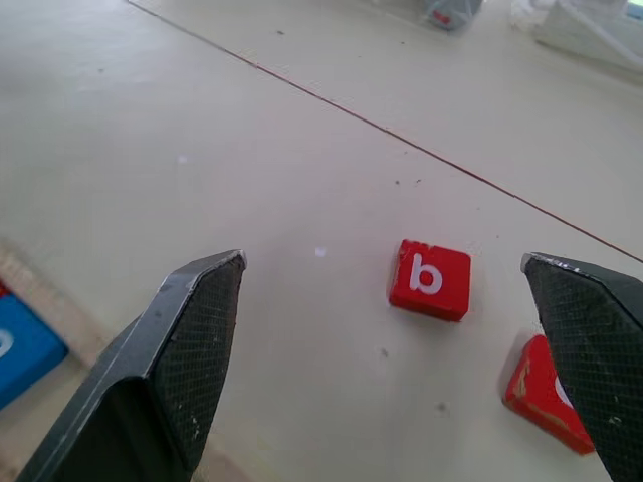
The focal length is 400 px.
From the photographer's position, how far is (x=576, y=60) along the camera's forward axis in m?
0.315

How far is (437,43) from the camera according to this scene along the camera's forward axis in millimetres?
315

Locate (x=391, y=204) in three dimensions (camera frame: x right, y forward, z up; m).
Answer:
(0.036, 0.194, 0.018)

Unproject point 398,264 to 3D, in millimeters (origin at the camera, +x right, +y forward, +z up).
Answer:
(33, 162, -10)

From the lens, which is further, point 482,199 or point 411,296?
point 482,199

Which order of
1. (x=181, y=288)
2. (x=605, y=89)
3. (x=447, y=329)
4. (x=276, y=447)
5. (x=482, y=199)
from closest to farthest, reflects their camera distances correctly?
(x=181, y=288) < (x=276, y=447) < (x=447, y=329) < (x=482, y=199) < (x=605, y=89)

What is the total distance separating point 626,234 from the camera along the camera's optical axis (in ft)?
0.644

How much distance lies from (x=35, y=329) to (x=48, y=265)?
28 mm

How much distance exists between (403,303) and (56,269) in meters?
0.134

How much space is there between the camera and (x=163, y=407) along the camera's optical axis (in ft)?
0.198

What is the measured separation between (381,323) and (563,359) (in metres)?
0.073

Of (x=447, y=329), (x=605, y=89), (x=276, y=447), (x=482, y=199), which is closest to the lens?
(x=276, y=447)

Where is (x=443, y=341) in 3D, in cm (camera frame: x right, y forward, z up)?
(4.8, 15.0, -3.8)

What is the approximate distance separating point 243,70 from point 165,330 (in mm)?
232

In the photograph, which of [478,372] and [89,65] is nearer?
[478,372]

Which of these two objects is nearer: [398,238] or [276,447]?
[276,447]

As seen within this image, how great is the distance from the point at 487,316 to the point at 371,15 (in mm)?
281

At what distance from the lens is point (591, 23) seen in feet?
0.930

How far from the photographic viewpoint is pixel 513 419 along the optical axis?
135 millimetres

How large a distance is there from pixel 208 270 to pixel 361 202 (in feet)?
0.397

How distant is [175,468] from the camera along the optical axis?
67 millimetres

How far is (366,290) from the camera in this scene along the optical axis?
0.526ft

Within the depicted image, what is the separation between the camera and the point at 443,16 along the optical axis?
32.4 cm
